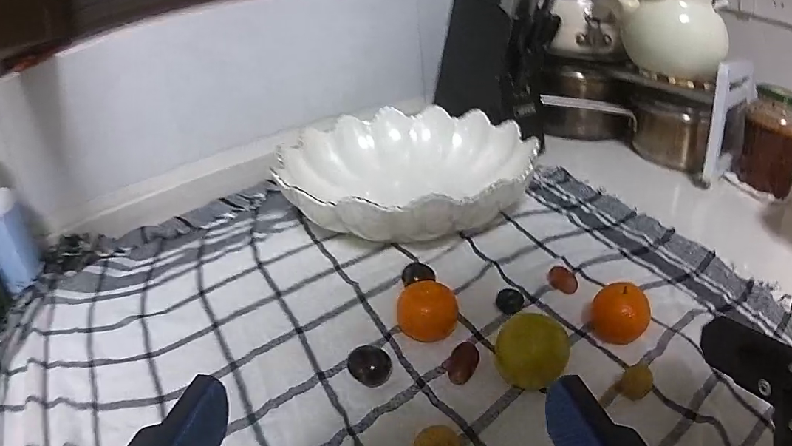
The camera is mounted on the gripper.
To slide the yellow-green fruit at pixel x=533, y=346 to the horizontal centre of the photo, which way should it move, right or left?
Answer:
left
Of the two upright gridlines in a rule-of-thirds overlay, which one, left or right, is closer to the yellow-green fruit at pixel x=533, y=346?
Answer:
right
